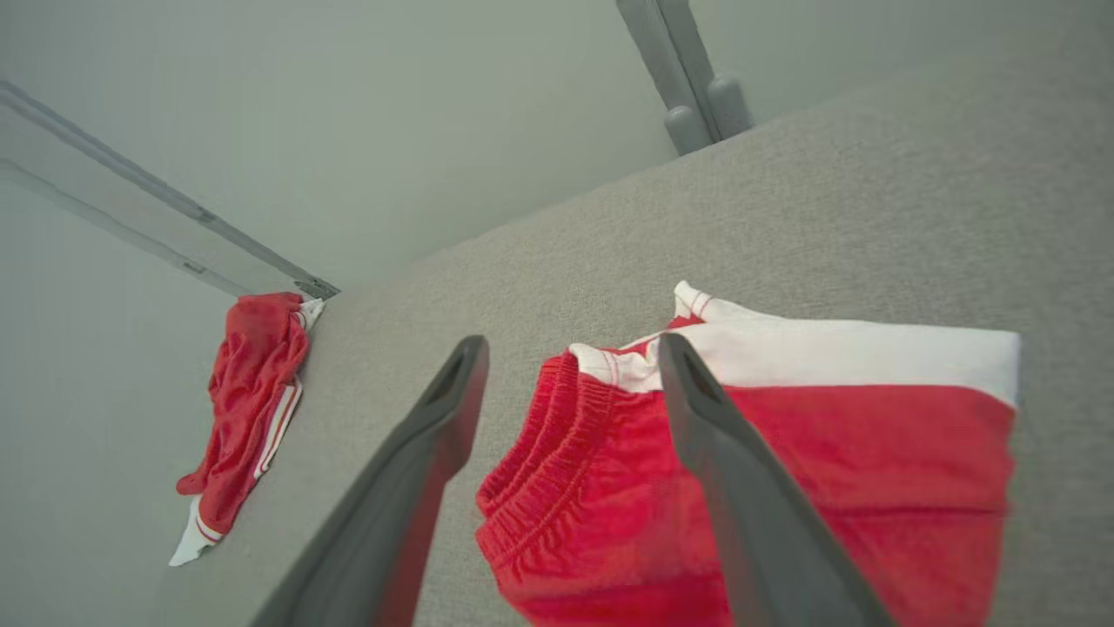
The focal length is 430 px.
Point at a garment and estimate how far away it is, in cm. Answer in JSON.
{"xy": [268, 323], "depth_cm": 48.1}
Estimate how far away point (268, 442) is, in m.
0.407
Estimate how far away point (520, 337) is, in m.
0.284
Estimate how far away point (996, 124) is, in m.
0.186
